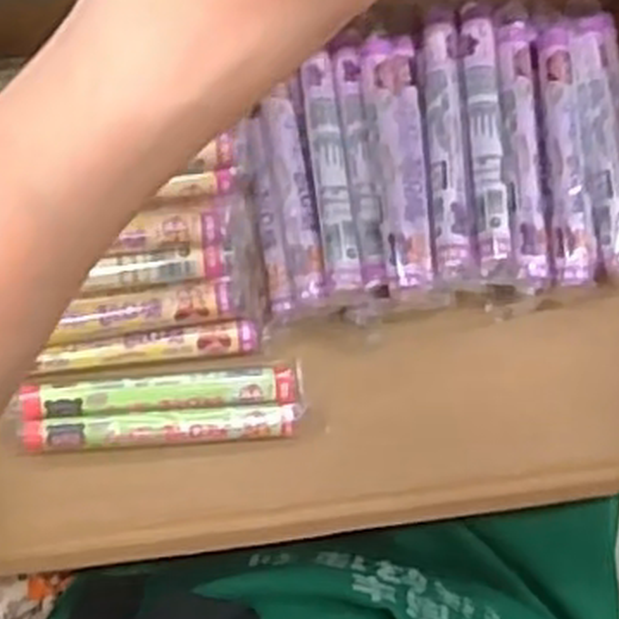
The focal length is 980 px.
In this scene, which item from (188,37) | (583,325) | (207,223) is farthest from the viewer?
(583,325)

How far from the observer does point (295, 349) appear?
530mm

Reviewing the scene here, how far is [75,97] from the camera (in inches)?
8.99

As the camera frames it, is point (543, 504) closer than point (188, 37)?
No

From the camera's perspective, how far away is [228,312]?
1.668ft

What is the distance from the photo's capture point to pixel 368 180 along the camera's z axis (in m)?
0.526

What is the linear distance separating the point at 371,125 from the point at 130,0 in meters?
0.312

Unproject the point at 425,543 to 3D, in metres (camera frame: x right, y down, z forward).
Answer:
(0.063, 0.129, 0.532)

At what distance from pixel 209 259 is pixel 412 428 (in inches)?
5.70

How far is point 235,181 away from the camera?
0.516m

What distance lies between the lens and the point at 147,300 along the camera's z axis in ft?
1.644

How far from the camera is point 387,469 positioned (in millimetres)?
531

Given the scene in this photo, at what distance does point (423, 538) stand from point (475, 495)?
0.037m

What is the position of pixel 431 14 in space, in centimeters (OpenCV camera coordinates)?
(6.6, -16.0, 55.1)

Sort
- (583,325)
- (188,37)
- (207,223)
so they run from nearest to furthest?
(188,37) → (207,223) → (583,325)

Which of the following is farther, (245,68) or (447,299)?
(447,299)

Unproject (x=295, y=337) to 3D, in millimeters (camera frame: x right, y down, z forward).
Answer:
(-8, 15, 530)

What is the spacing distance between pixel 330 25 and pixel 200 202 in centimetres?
29.9

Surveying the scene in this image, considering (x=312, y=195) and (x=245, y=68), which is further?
(x=312, y=195)

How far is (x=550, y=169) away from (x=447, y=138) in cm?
6.1

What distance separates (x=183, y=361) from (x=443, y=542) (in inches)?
6.83

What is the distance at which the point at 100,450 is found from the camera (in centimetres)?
50.0

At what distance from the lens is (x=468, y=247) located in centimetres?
52.1
